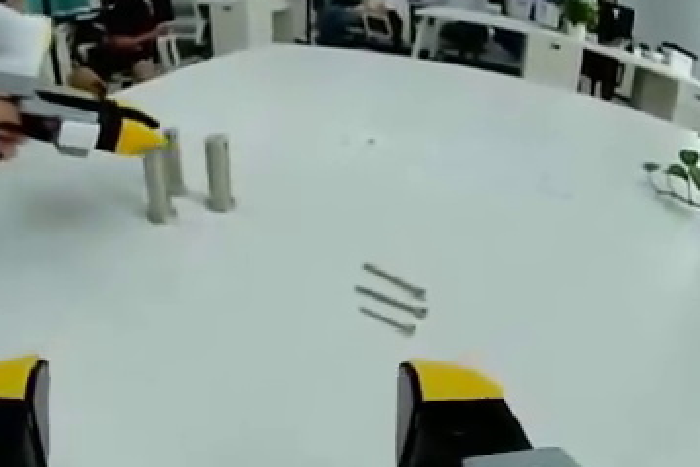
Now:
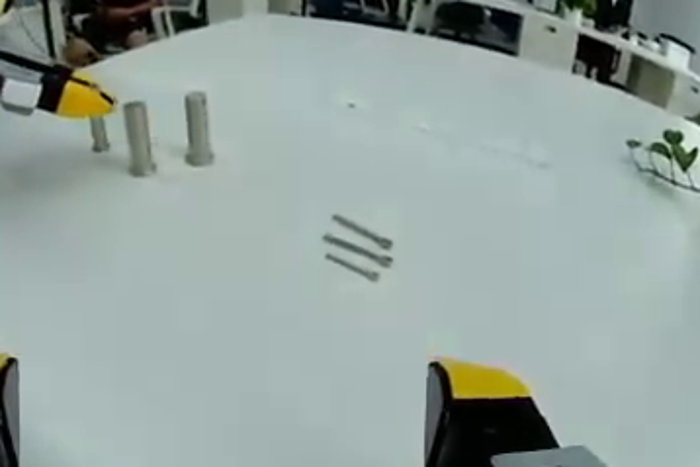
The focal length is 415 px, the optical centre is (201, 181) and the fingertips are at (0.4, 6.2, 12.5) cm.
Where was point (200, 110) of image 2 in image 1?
[221, 153]
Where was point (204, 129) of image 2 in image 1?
[225, 174]
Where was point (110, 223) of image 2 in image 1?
[132, 269]
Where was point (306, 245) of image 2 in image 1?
[336, 294]
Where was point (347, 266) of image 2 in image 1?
[382, 319]
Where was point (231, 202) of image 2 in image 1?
[257, 248]
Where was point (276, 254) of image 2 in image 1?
[307, 308]
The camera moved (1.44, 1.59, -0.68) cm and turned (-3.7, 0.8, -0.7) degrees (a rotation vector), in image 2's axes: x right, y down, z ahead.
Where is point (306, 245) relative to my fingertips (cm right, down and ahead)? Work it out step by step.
In image 1: (336, 294)
Lens distortion: too large to triangulate
Depth by eye ≈ 27.6 cm
Right of the camera = (x - centre x) * depth / focal length = (306 - 201) * 27.6 / 415 = 7.0 cm
Down from the camera = (y - centre y) * depth / focal length = (245 - 181) * 27.6 / 415 = 4.3 cm
From the fingertips = (right, down, depth) - fingertips = (7.0, 4.3, 27.6) - (0.4, 6.2, 12.5) = (6.6, -1.9, 15.1) cm
Is that point where the fingertips would close? no
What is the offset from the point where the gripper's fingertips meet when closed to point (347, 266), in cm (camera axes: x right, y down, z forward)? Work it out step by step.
In image 1: (382, 319)
Lens distortion: too large to triangulate
Depth by eye ≈ 25.3 cm
Right of the camera ≈ 9.5 cm
Down from the camera ≈ 5.5 cm
From the fingertips = (right, down, depth) - fingertips = (9.5, 5.5, 25.3) - (0.4, 6.2, 12.5) = (9.1, -0.7, 12.8) cm
Is that point where the fingertips would close? no
